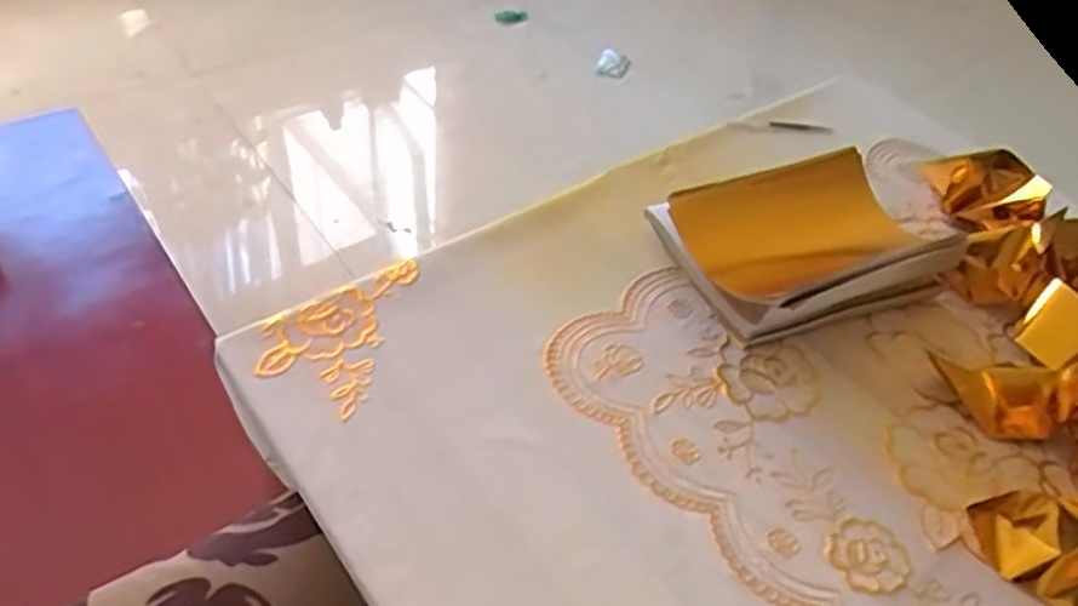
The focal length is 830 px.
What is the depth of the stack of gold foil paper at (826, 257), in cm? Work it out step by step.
Endpoints: (710, 306), (962, 235)
True size ≈ 19.6 cm
Apparent size = √((962 − 710)² + (306 − 235)²) = 262 px
Distance from the camera = focal length × true size / apparent size = 830 × 19.6 / 262 = 62.1 cm
